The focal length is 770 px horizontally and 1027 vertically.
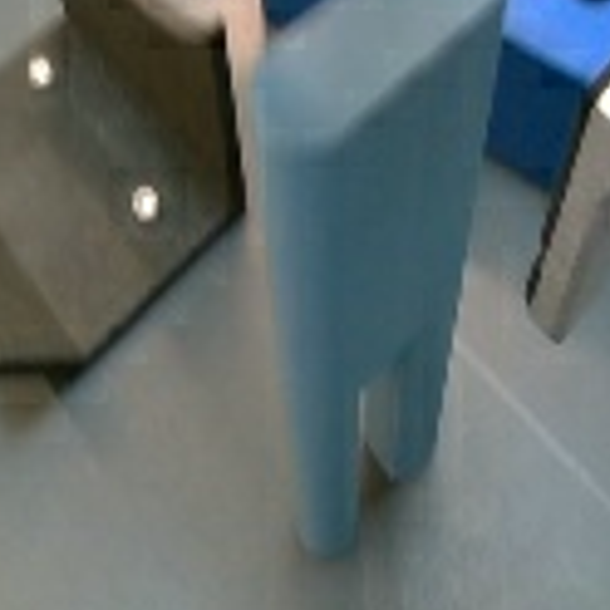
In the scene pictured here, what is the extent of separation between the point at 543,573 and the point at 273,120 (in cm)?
16.8

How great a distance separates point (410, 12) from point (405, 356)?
8.8cm

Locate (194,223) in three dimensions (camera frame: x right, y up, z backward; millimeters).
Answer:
(-42, 24, -297)

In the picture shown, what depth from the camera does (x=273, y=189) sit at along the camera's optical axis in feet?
0.446

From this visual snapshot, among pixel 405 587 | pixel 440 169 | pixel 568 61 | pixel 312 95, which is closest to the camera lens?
pixel 312 95

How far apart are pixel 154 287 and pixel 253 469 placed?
65 millimetres

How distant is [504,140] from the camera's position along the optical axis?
0.303 m

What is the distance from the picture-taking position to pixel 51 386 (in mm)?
280

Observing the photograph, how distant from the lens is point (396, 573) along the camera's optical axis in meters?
0.247

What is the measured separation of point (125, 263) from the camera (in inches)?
11.49

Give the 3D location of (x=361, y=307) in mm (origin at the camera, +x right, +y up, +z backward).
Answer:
(12, 0, -164)

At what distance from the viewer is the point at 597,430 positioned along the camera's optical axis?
0.864 ft

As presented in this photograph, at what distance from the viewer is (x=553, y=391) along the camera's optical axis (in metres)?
0.270

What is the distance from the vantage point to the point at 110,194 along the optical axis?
30.5cm

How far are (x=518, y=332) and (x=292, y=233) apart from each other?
162mm

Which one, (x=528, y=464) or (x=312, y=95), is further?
(x=528, y=464)

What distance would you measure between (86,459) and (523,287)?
0.539 ft

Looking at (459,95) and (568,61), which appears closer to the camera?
(459,95)

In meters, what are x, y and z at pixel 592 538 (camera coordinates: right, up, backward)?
(0.093, -0.057, -0.248)

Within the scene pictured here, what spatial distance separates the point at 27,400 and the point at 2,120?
3.89 inches

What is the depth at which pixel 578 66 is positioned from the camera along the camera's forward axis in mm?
265

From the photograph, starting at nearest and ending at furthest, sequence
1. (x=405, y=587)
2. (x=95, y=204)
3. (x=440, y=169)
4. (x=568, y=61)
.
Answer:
(x=440, y=169)
(x=405, y=587)
(x=568, y=61)
(x=95, y=204)

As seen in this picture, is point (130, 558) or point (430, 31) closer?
point (430, 31)
